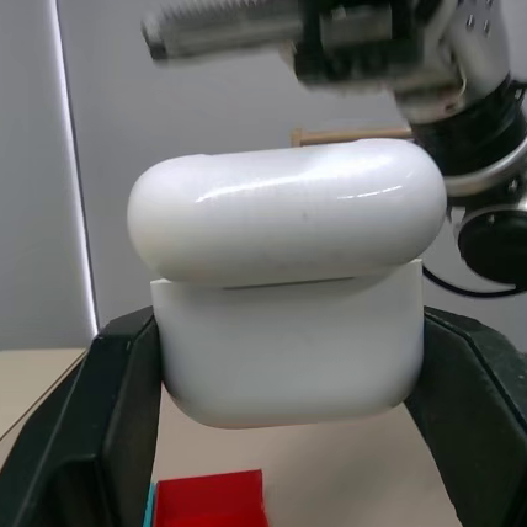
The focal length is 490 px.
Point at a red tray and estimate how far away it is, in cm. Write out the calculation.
Location: (216, 510)
Endpoints: (154, 517), (267, 524)
Span in pixels = sqrt((267 - 154)**2 + (524 - 517)**2) = 113 px
Physical span ~ 7.7 cm
Depth = focal length * physical span / span in pixels = 490 * 7.7 / 113 = 33.4 cm
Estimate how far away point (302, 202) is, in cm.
7.3
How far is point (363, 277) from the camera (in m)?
0.083
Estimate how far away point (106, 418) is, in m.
0.063
